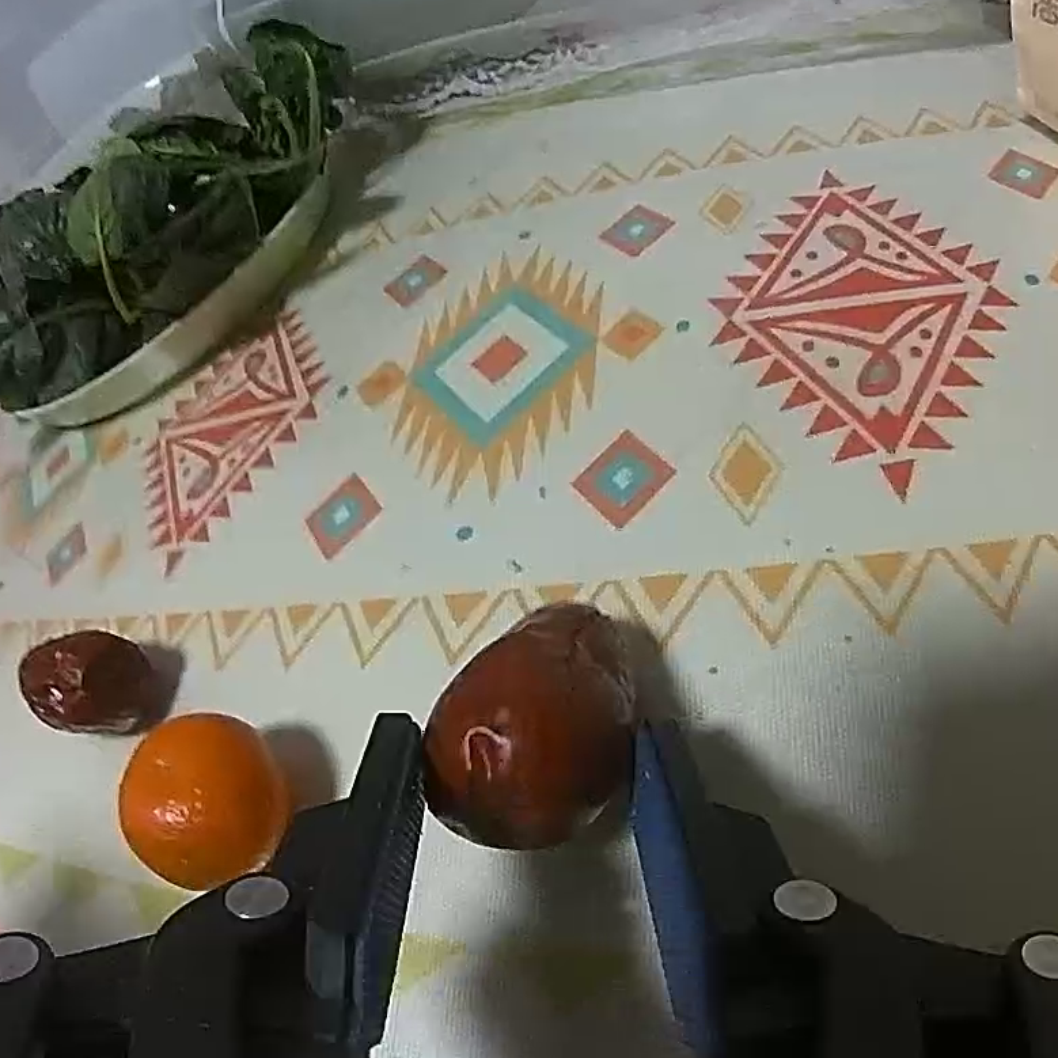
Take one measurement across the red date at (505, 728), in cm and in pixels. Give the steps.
True size ~ 3.1 cm
Edges: (426, 733), (636, 722)
Size in pixels = sqrt((636 - 426)**2 + (733 - 722)**2) = 210 px
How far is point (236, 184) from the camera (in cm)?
23.5
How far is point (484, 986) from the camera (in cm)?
12.5
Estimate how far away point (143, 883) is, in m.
0.161
